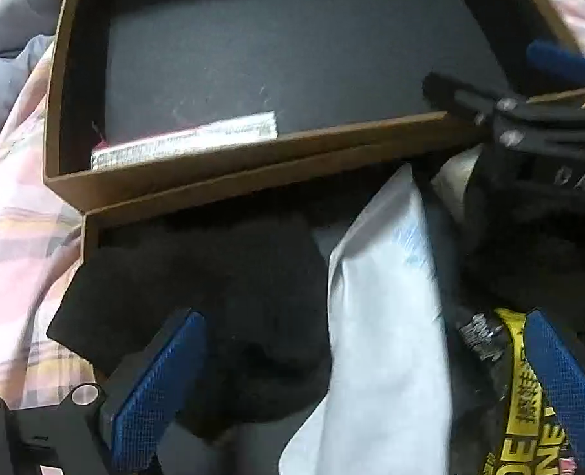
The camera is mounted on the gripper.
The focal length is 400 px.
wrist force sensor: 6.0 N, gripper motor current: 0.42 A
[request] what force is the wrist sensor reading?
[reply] the wrist force sensor reads 6.0 N.
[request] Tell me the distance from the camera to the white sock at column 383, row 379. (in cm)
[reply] 15.8 centimeters.
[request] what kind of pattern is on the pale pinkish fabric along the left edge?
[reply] a checked or plaid pattern
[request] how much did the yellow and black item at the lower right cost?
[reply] can't tell from a photo
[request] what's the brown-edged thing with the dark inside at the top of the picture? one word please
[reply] box
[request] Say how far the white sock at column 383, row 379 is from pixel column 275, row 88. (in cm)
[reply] 19.5 centimeters.
